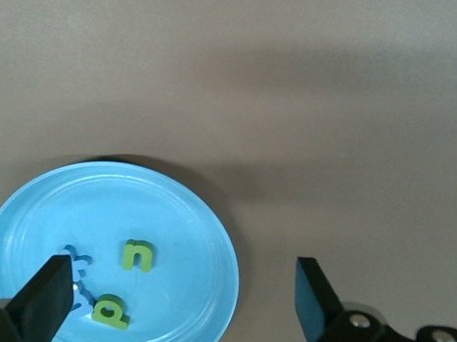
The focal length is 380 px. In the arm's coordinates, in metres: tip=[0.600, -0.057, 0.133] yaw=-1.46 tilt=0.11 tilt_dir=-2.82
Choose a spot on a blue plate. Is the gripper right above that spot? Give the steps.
Blue plate: at (94, 206)
Where the gripper would land: (189, 190)
Offset right in the picture ≈ -0.077 m
Offset up in the picture ≈ -0.020 m
Picture right, in the arm's axes = (cos(yaw), sin(yaw)) = (cos(-1.46), sin(-1.46)) = (0.111, -0.994)
Picture up, in the arm's axes = (-sin(yaw), cos(yaw)) = (0.994, 0.111)
Move = offset right × picture right + offset up × picture up = -0.077 × (0.111, -0.994) + (-0.020) × (0.994, 0.111) = (-0.028, 0.074) m
Goal = tip + move = (0.600, -0.057) + (-0.028, 0.074) = (0.572, 0.017) m
Length of the move = √((-0.028)² + 0.074²) = 0.079 m
Lined up (within 0.02 m)? 0.079 ≥ 0.02, so no
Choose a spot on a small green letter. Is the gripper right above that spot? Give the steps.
Small green letter: at (136, 247)
Where the gripper would land: (189, 190)
Offset right in the picture ≈ -0.044 m
Offset up in the picture ≈ -0.052 m
Picture right, in the arm's axes = (cos(yaw), sin(yaw)) = (cos(-1.46), sin(-1.46)) = (0.111, -0.994)
Picture up, in the arm's axes = (-sin(yaw), cos(yaw)) = (0.994, 0.111)
Move = offset right × picture right + offset up × picture up = -0.044 × (0.111, -0.994) + (-0.052) × (0.994, 0.111) = (-0.057, 0.038) m
Goal = tip + move = (0.600, -0.057) + (-0.057, 0.038) = (0.543, -0.019) m
Length of the move = √((-0.057)² + 0.038²) = 0.069 m
Lined up (within 0.02 m)? 0.069 ≥ 0.02, so no
